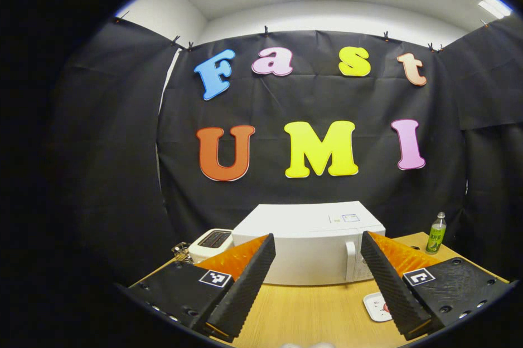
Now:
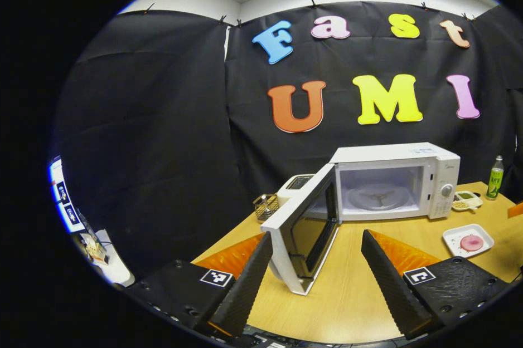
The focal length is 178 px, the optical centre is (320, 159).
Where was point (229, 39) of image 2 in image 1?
[176, 64]
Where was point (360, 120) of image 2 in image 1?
[288, 173]
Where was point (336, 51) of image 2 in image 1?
[273, 91]
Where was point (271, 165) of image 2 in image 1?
[196, 211]
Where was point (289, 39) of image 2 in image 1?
[228, 72]
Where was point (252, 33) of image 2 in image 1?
[197, 61]
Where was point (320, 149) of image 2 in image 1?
[244, 201]
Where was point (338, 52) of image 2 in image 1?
[274, 92]
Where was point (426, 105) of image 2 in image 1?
[364, 156]
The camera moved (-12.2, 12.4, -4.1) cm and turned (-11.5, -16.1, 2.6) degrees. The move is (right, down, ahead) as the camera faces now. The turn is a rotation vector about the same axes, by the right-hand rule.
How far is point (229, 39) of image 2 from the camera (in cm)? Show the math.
Match in image 1: (176, 64)
Lens distortion: too large to triangulate
Estimated depth: about 82.2 cm
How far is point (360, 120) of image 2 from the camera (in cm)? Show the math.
Match in image 1: (288, 173)
Lens distortion: too large to triangulate
Estimated depth: about 84.3 cm
